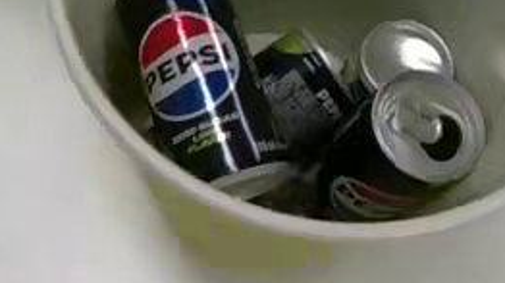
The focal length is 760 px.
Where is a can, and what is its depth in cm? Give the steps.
Position in the image: (203, 91)
Endpoints: (149, 102), (252, 63)
Span in pixels = √((252 - 149)² + (102 - 63)²) = 110 px
Real span ≈ 4.9 cm
Depth = focal length · real span / span in pixels = 760 · 4.9 / 110 = 33.9 cm
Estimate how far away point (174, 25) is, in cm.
33.4
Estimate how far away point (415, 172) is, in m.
0.314
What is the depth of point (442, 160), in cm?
31.8
